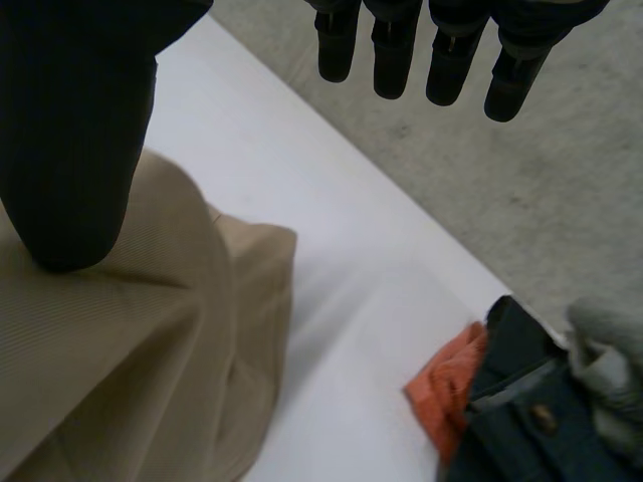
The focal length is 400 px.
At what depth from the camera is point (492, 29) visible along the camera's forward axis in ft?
1.77

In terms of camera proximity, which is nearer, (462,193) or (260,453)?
(260,453)

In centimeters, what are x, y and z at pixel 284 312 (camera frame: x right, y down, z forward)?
(-2.4, 5.4, 28.5)

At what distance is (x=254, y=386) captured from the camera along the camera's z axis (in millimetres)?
230

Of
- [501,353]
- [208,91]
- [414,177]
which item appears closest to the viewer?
[501,353]

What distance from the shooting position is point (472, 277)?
574mm

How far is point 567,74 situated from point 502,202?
189 mm

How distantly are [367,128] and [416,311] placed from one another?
1.191 ft

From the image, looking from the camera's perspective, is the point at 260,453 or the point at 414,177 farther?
the point at 414,177

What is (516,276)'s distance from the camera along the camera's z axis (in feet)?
2.06

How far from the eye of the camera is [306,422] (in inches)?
9.51

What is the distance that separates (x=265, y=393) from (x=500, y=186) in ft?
1.66

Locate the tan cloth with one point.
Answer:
(132, 351)

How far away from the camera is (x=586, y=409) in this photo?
0.830ft

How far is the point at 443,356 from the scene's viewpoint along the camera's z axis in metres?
0.35

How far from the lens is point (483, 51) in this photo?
0.55 metres

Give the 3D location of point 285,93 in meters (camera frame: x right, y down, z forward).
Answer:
(-0.053, -0.236, 0.647)
